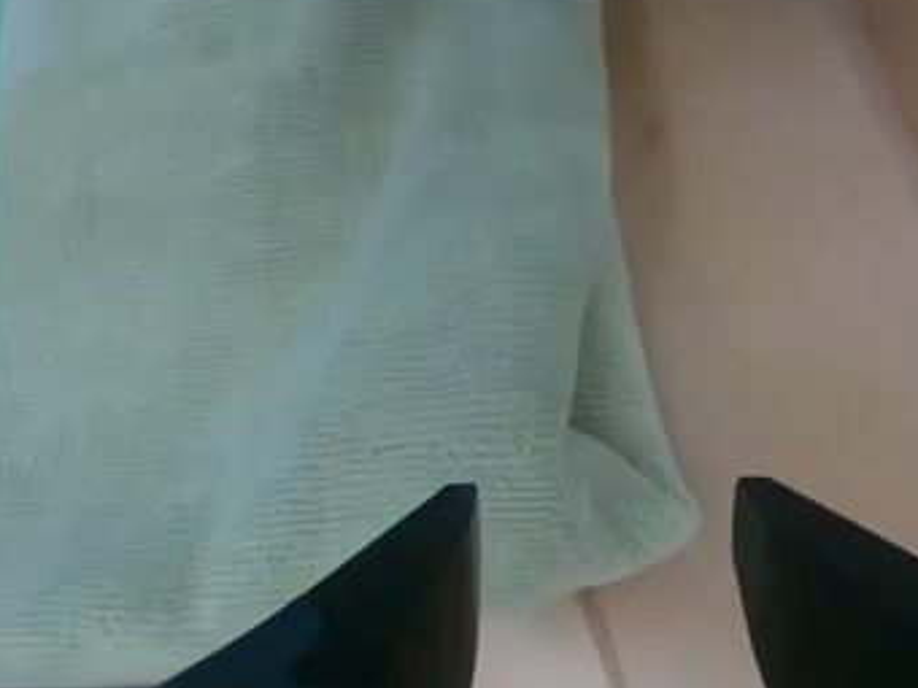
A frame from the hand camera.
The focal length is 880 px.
Operator: is the light green towel at (257, 246) on the left or right of the robot's hand in this shot? Return JSON.
Robot: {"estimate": "left"}
Operator: Does forward motion of 20 cm put the gripper's fingertips on the near side of the point level with the light green towel at (257, 246)? Return JSON.
Robot: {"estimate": false}
